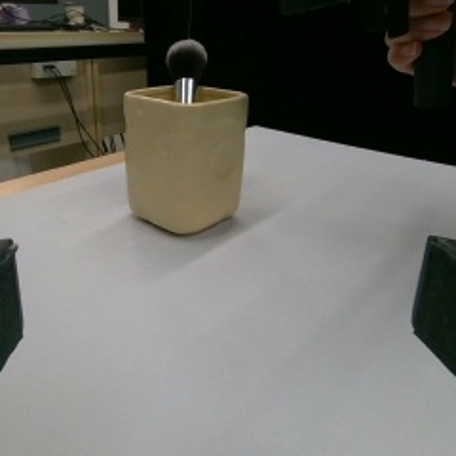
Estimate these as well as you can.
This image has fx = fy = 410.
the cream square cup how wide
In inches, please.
I'd say 4 inches.
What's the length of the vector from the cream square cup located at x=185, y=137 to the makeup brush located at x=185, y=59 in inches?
roughly 4 inches
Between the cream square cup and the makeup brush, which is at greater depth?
I'd go with the makeup brush.
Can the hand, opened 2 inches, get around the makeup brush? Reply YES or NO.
YES
